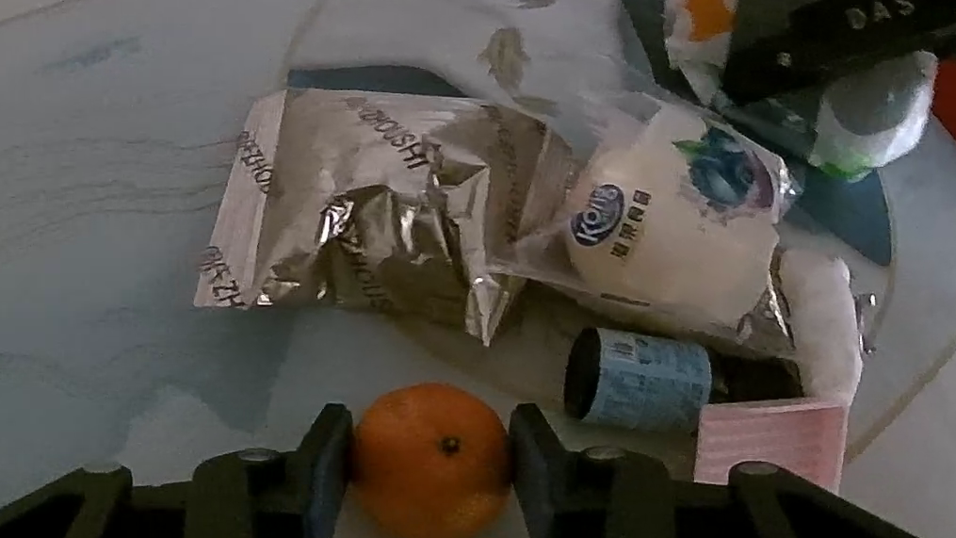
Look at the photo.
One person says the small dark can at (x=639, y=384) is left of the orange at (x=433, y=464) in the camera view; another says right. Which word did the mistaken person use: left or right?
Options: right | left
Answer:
left
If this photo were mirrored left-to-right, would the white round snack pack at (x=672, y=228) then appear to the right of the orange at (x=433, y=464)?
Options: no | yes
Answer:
no
